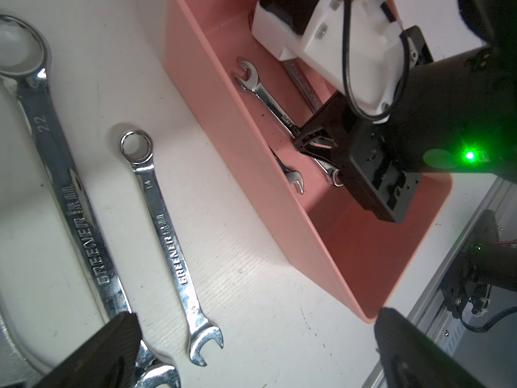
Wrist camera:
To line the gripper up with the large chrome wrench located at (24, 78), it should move thirteen centimetres left and seven centimetres up.
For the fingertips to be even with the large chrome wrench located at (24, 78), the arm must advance nine centimetres.
